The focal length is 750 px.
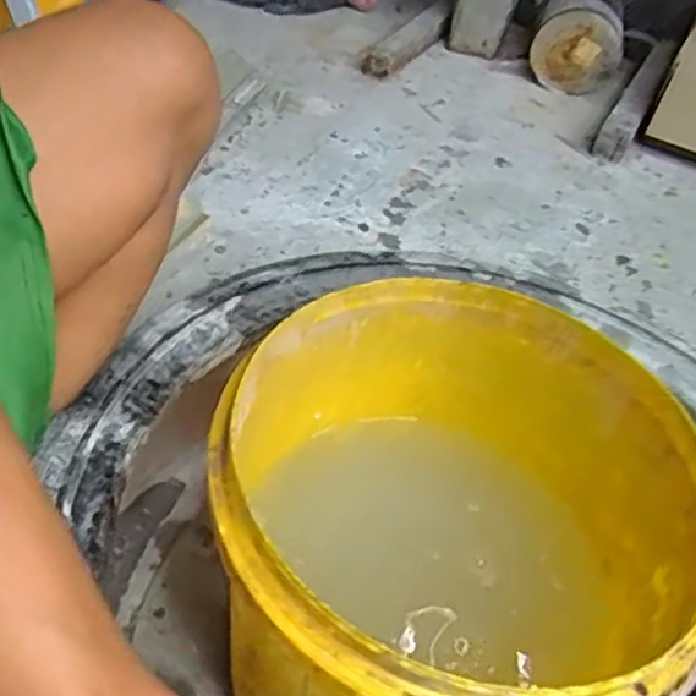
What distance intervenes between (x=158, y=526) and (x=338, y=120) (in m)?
0.884

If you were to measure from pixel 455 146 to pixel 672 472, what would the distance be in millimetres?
969

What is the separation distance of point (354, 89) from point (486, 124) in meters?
0.269

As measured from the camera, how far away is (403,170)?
1.263 m

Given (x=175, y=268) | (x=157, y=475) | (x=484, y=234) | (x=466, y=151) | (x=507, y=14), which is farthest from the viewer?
(x=507, y=14)

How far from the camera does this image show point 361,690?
352 mm

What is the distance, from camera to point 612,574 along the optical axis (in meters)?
0.546

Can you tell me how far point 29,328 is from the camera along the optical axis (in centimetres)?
40.5

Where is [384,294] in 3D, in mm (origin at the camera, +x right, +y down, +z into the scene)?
(25, -39, 532)

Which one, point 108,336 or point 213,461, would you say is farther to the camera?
point 108,336

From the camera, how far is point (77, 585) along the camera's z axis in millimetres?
295

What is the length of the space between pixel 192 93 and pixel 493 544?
1.277ft

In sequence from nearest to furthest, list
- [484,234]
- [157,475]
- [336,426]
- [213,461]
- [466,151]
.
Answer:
[213,461]
[336,426]
[157,475]
[484,234]
[466,151]

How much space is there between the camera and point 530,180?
1302 millimetres

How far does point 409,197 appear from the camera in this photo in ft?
3.931

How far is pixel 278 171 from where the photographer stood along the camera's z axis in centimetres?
119.7

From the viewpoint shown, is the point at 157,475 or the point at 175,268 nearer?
the point at 157,475

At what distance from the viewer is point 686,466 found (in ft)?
1.536

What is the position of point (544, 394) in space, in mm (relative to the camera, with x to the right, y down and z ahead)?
(142, 32, 565)

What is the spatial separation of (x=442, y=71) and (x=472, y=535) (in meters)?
1.262

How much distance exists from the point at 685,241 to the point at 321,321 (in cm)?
86.0

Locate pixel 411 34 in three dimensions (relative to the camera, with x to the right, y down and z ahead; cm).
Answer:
(14.0, -69.0, 162.5)

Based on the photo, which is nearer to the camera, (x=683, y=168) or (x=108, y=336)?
(x=108, y=336)
